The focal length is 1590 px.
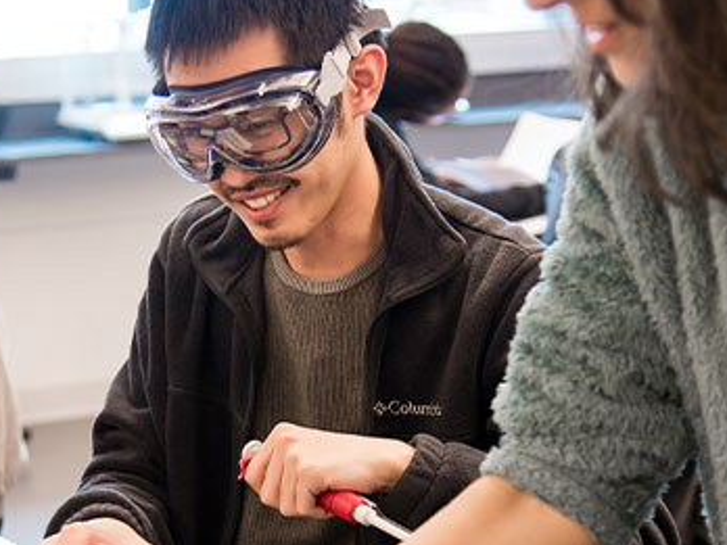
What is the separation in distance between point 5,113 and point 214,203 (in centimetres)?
342

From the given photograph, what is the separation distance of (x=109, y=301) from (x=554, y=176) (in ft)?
8.41

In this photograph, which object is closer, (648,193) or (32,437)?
(648,193)

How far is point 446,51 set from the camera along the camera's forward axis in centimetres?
376

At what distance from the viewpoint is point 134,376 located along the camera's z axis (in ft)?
6.67

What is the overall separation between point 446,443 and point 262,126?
0.42 metres

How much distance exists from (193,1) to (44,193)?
367 cm

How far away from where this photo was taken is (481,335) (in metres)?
1.77

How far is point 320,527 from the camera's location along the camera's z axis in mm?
1867

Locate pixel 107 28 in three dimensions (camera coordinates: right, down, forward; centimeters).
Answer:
(-89, -85, 552)

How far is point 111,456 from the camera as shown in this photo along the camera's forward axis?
1.96 metres

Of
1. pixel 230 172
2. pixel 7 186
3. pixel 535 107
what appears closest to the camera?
pixel 230 172

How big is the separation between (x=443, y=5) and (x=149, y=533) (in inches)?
185

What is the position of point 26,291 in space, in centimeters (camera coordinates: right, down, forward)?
(-116, 6, 543)

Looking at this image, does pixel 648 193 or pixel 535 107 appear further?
pixel 535 107

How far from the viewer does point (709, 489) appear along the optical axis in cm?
123

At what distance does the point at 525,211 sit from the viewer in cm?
388

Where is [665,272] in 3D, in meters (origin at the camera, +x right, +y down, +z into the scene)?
(0.22, 0.00, 1.20)

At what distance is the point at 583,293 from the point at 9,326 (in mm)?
4379

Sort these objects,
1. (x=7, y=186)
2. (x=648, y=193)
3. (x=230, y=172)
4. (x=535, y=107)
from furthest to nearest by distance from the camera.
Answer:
(x=535, y=107) > (x=7, y=186) > (x=230, y=172) > (x=648, y=193)

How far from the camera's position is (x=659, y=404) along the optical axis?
124 cm

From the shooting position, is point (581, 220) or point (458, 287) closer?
point (581, 220)

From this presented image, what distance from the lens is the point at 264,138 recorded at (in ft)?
5.92
